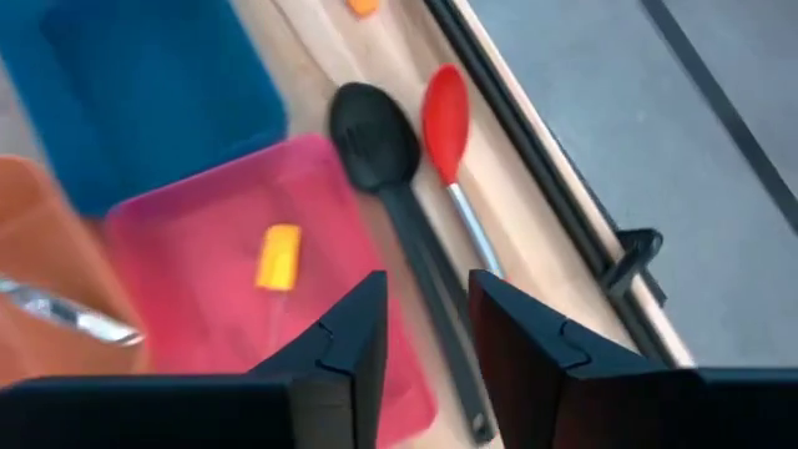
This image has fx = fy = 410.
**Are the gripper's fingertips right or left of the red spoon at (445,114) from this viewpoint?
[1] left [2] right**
1

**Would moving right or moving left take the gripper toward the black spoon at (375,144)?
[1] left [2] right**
1

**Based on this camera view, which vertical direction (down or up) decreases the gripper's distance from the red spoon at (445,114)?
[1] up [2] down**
1

